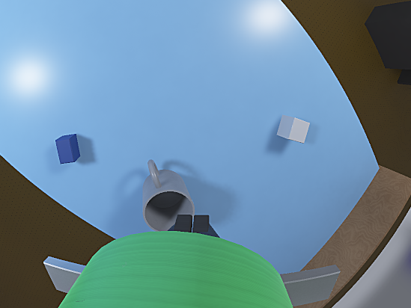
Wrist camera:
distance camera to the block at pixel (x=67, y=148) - 296 millimeters
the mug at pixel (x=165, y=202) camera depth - 401 millimeters
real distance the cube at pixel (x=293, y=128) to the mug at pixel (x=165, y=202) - 279 millimeters
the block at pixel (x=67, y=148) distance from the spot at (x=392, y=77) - 2847 millimeters
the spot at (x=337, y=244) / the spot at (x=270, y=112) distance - 499 millimeters
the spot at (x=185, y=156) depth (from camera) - 391 millimeters
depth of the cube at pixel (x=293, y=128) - 385 millimeters
